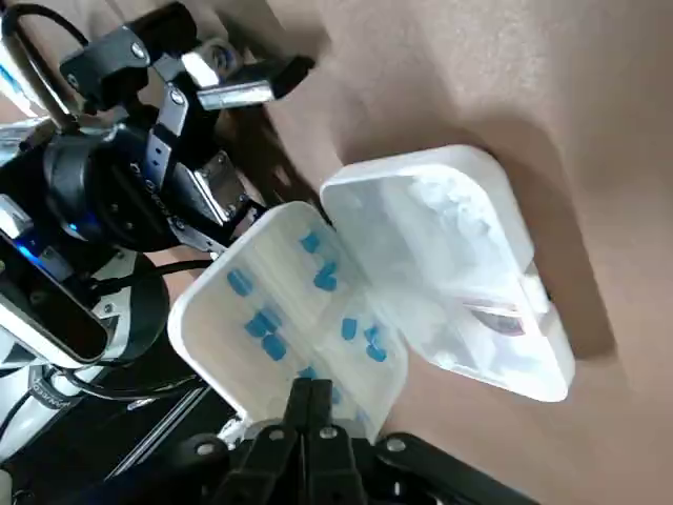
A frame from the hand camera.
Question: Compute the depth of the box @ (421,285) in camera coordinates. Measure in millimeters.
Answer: ~159 millimeters.

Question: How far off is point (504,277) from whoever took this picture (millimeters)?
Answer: ~126 millimeters.

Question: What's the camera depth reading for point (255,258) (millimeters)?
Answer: ~154 millimeters.

